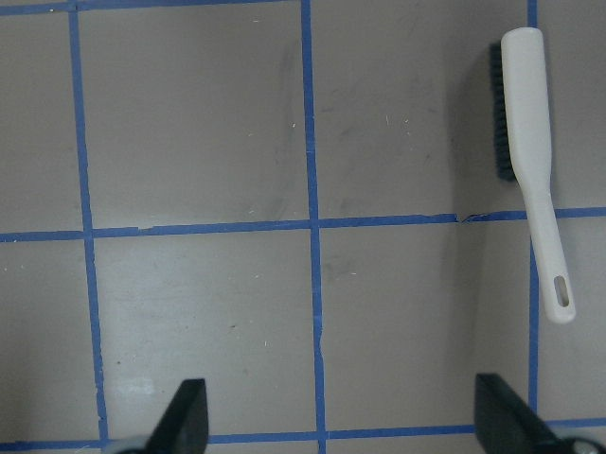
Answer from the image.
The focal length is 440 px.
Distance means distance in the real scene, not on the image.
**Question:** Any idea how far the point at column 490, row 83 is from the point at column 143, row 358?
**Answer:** 47.8cm.

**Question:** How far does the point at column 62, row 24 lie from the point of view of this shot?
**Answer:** 45.6cm.

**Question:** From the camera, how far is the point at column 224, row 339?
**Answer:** 48.5cm.

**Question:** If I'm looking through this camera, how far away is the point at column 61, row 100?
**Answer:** 46.3cm.

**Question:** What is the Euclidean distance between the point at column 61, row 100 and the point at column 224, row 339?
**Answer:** 30.9cm.

